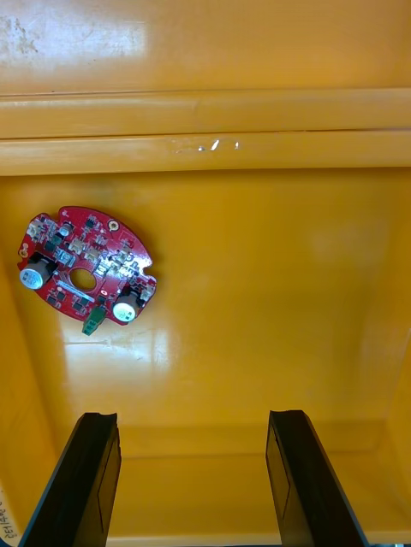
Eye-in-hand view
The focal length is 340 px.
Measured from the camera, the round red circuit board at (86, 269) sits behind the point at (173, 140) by 8 cm.
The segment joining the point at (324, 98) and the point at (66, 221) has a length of 16 cm.
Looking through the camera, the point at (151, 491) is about 29 cm away.
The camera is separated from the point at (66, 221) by 21 cm.
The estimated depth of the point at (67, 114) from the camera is 14 cm.
